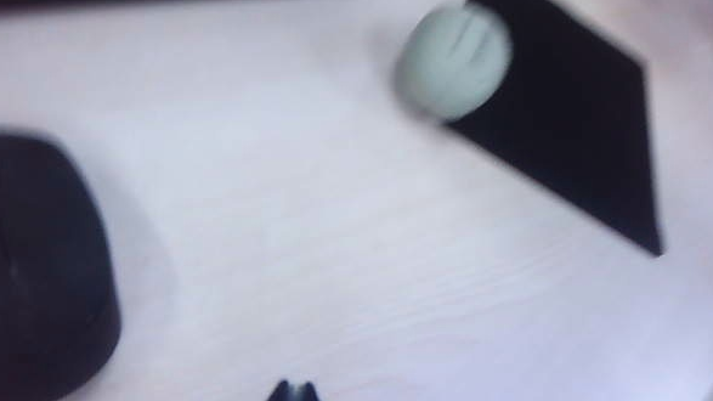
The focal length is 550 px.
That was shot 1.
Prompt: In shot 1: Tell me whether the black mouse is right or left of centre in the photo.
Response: left

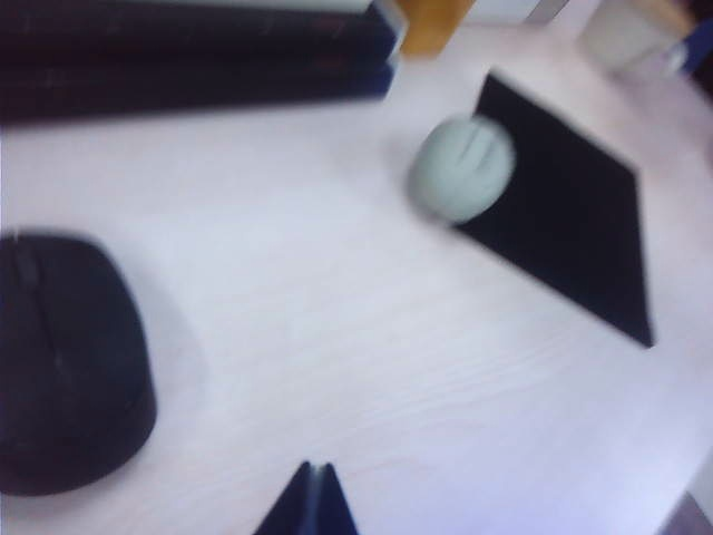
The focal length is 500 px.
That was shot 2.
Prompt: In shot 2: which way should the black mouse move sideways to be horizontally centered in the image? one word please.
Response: right

